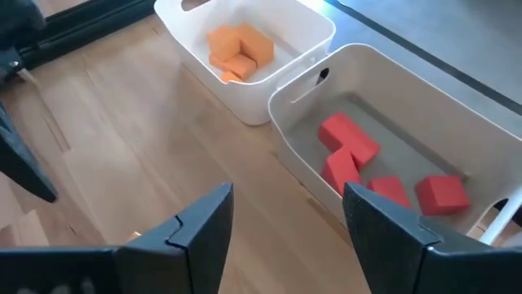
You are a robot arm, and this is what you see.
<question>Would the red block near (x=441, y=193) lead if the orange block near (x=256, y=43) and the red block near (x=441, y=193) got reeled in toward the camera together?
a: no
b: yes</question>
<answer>b: yes</answer>
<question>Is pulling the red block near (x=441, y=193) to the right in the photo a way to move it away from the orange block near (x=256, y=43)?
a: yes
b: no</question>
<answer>a: yes</answer>
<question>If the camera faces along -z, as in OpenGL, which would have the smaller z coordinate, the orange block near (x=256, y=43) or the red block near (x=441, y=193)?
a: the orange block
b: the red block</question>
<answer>a: the orange block</answer>
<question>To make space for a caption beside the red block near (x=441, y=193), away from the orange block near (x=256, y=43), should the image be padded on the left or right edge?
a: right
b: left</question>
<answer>a: right</answer>
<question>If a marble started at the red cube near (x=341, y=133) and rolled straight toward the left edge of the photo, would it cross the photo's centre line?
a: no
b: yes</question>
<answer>b: yes</answer>
